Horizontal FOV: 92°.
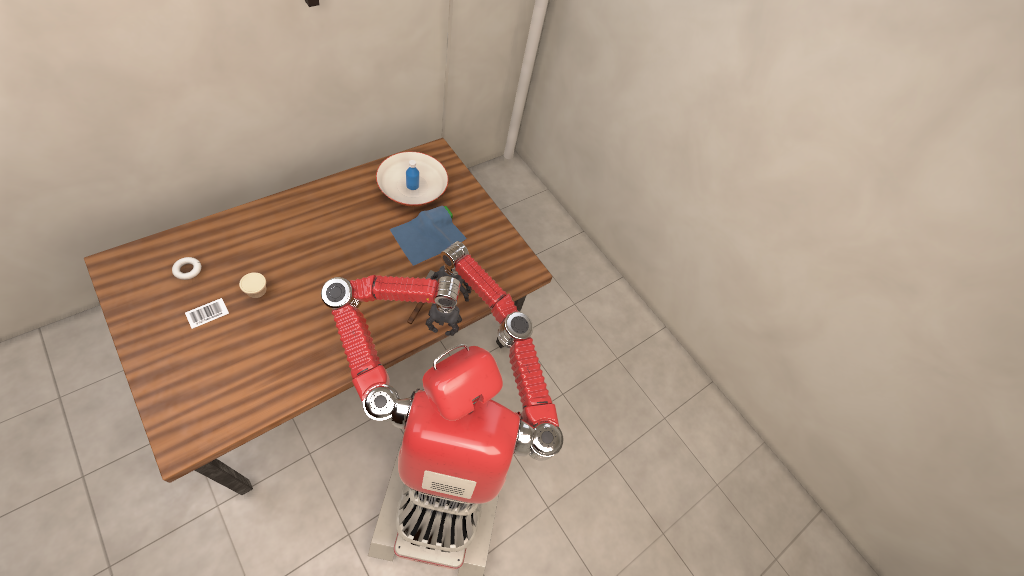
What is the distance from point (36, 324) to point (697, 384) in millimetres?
3337

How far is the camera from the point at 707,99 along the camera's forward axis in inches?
82.33

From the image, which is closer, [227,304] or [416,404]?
[416,404]

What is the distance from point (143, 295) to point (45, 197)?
687 mm

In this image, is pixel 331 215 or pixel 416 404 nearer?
pixel 416 404

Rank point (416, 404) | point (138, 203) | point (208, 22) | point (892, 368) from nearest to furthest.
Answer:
point (416, 404), point (208, 22), point (892, 368), point (138, 203)

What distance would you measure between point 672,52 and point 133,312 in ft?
7.55

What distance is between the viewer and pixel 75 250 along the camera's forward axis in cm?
215.0

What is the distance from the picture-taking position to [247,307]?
1.74m

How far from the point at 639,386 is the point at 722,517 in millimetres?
734

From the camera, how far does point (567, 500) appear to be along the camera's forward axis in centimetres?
234.9

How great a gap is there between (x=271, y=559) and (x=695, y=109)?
102.91 inches

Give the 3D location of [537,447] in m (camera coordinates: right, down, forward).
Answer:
(0.073, 0.454, 1.407)

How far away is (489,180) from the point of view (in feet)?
10.87

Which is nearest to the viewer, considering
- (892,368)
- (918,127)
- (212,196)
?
(918,127)

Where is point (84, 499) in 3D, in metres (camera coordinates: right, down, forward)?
(-1.760, 0.871, 2.034)

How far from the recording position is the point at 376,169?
2.15m

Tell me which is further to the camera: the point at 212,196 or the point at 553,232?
the point at 553,232

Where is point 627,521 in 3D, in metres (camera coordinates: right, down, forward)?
(0.548, 1.108, 2.346)

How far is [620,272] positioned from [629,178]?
649 mm

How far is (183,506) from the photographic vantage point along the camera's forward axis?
2079 millimetres

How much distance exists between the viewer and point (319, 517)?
2.14 meters

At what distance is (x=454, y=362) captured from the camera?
1.27 meters
